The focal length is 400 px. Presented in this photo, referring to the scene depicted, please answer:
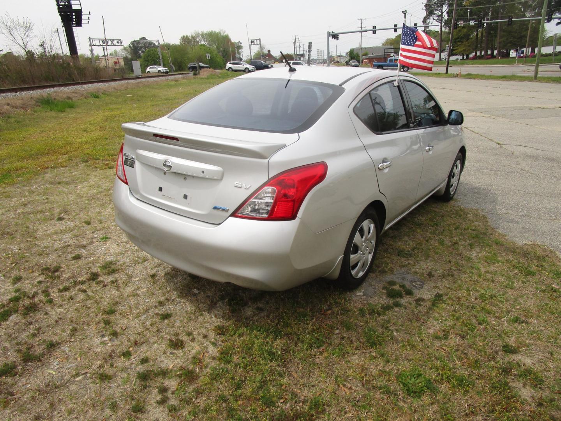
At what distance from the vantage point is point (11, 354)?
8.01 ft

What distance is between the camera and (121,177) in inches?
116

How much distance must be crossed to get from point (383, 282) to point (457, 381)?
43.0 inches

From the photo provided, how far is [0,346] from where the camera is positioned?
2.50m

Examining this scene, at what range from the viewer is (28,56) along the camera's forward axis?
888 inches

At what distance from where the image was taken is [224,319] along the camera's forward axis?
277 cm

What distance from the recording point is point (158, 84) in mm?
25875

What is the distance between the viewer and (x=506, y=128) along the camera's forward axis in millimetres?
9914

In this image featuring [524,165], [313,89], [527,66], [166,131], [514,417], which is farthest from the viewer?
[527,66]

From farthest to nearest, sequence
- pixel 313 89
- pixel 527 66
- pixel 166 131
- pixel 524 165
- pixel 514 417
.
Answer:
pixel 527 66, pixel 524 165, pixel 313 89, pixel 166 131, pixel 514 417

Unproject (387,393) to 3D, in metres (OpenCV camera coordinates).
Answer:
(0.59, 1.00, 2.16)

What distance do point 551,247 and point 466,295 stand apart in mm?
1416

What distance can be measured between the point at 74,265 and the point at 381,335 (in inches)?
105

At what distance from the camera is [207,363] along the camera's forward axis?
2369mm

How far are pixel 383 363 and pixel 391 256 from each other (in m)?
1.43

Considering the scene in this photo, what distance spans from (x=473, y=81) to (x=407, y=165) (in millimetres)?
29650

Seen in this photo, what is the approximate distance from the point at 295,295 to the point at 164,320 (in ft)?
3.17

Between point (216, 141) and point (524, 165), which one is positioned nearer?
point (216, 141)

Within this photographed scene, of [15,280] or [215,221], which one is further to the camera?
[15,280]

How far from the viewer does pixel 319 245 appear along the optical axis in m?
2.46

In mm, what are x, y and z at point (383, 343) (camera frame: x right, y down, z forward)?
(653, 844, 2518)

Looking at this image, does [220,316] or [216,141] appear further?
[220,316]

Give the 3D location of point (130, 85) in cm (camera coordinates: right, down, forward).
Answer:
(-890, -740, 2353)
